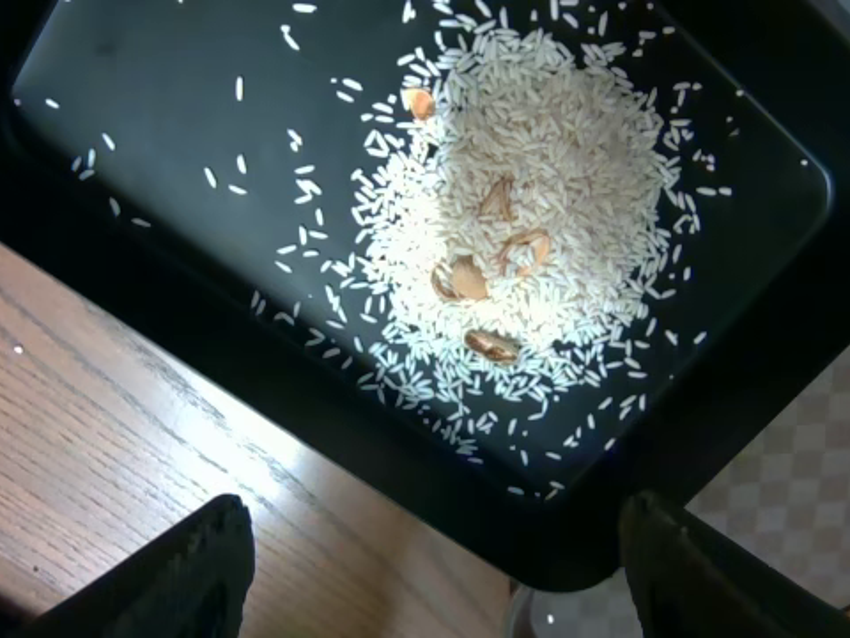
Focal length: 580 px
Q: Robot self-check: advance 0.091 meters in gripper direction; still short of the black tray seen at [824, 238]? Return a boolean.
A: true
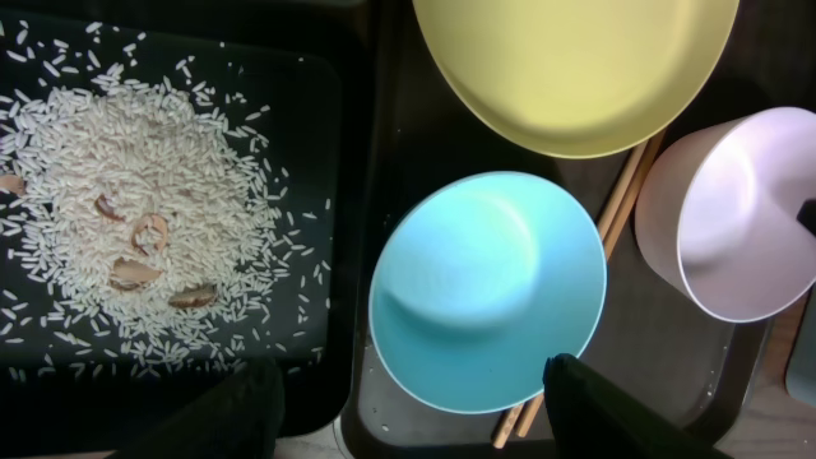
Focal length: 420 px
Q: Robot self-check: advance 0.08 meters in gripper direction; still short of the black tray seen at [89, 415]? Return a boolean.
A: false
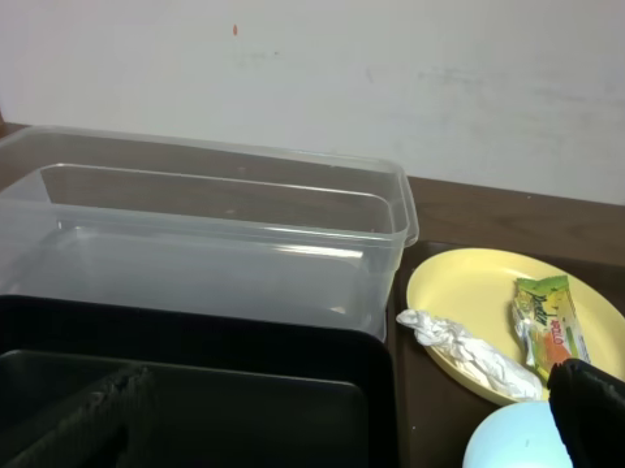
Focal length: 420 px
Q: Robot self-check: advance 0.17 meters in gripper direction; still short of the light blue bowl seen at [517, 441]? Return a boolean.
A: false
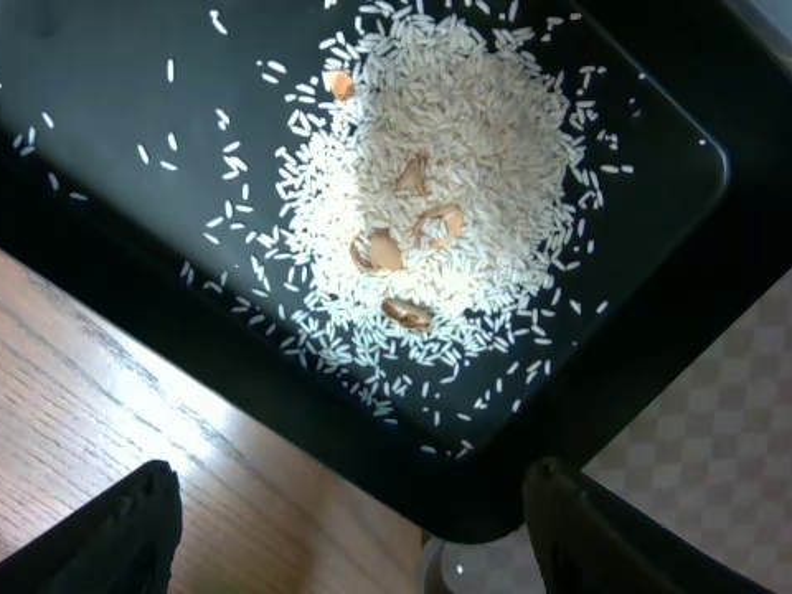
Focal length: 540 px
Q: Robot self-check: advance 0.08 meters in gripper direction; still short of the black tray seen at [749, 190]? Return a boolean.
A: true
